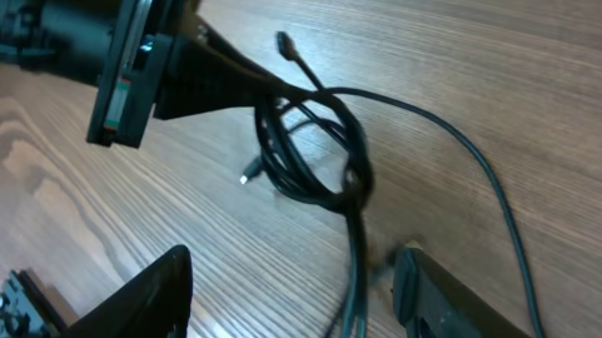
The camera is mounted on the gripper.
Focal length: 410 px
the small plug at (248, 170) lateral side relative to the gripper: left
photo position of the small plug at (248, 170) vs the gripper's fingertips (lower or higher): higher
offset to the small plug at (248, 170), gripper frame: 5.7 cm to the left; 16.5 cm down; 30.6 cm forward
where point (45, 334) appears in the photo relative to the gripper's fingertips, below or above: below
